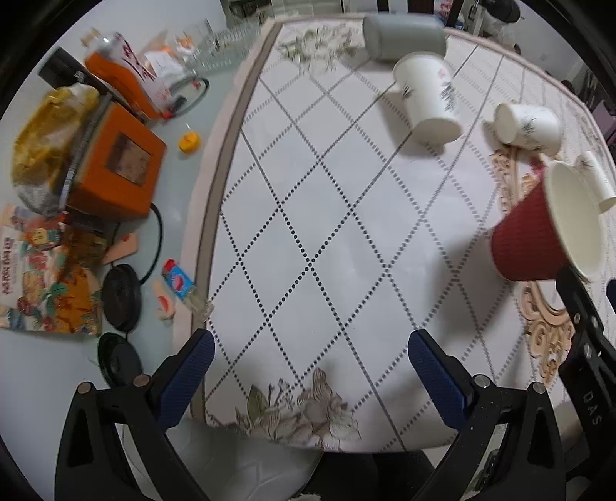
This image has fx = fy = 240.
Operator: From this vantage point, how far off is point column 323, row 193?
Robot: 222 millimeters.
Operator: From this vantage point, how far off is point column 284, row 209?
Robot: 225 millimeters.
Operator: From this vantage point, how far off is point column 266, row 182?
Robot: 233 millimeters.
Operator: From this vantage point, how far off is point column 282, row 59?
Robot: 268 millimeters.
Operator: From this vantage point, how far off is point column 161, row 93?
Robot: 257 millimeters.
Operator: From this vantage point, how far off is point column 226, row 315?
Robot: 217 millimeters.
